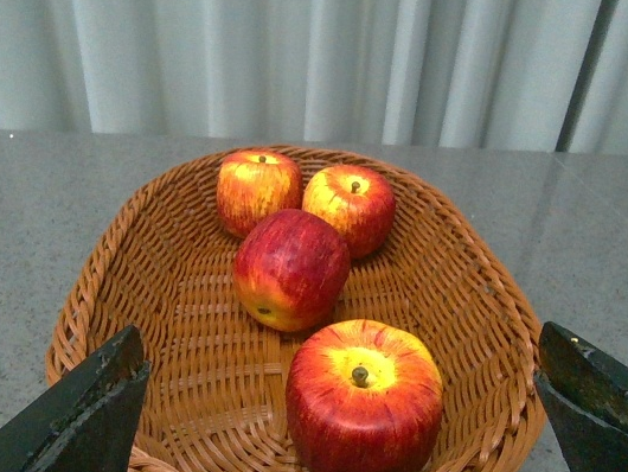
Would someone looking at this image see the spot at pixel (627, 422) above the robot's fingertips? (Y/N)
N.
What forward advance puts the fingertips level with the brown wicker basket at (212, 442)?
Around 7 centimeters forward.
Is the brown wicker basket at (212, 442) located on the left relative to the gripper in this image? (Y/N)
Y.
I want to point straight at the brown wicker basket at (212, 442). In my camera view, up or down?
Head down to aim at the brown wicker basket at (212, 442).
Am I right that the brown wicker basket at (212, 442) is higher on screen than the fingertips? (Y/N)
N.
